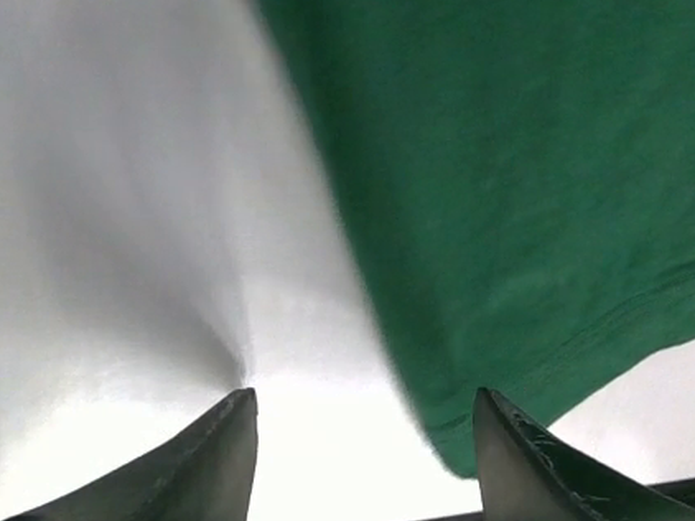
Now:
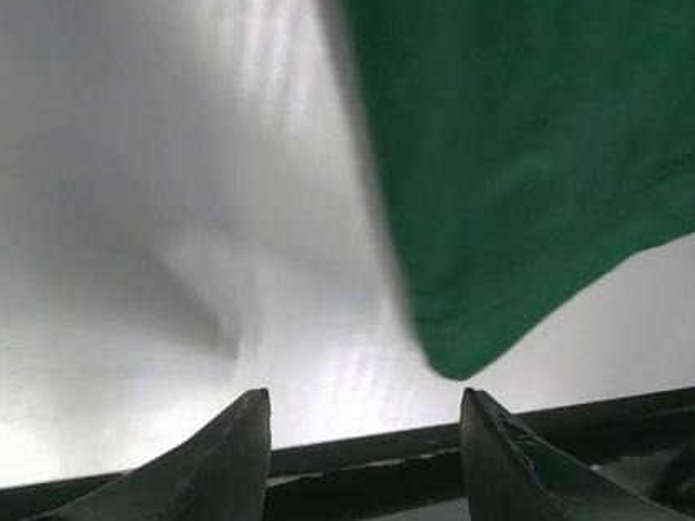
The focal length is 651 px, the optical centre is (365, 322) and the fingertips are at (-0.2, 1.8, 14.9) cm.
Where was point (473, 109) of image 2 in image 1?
[456, 240]
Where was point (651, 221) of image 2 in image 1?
[666, 322]
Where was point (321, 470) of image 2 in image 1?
out of view
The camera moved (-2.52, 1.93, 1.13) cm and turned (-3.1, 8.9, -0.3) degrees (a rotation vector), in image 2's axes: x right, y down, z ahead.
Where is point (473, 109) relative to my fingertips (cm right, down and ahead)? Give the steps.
In image 1: (456, 240)
Lens distortion: small
Without the rotation = (456, 240) rotated by (3.1, -8.9, 0.3) degrees = (355, 205)
Disparity in x = 355 − 473 = -118 px
Pixels from centre = 355 − 365 = -10 px
Depth = (focal length × move right − pixels from centre × move ahead) / disparity = (651 × (-2.52) − (-10) × 1.13) / (-118) = (-1640.52 − (-11.3)) / (-118) = -1629.22 / (-118) = 13.8 cm
Right of the camera = (x − centre x) × depth / focal length = (473 − 365) × 13.8 / 651 = 2.3 cm
Down from the camera = (y − centre y) × depth / focal length = (109 − 322) × 13.8 / 651 = -4.5 cm
Offset = (right, down, depth) − fingertips = (2.3, -4.5, 13.8) − (-0.2, 1.8, 14.9) = (2.5, -6.3, -1.1) cm
Between the fingers? no
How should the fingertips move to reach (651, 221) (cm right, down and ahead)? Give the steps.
In image 1: (666, 322)
Lens distortion: small
Without the rotation = (666, 322) rotated by (3.1, -8.9, 0.3) degrees = (551, 289)
Disparity in x = 551 − 651 = -100 px
Pixels from centre = 551 − 365 = 186 px
Depth = (focal length × move right − pixels from centre × move ahead) / disparity = (651 × (-2.52) − 186 × 1.13) / (-100) = (-1640.52 − 210.18) / (-100) = -1850.7 / (-100) = 18.5 cm
Right of the camera = (x − centre x) × depth / focal length = (651 − 365) × 18.5 / 651 = 8.1 cm
Down from the camera = (y − centre y) × depth / focal length = (221 − 322) × 18.5 / 651 = -2.9 cm
Offset = (right, down, depth) − fingertips = (8.1, -2.9, 18.5) − (-0.2, 1.8, 14.9) = (8.3, -4.7, 3.6) cm
Between the fingers? no
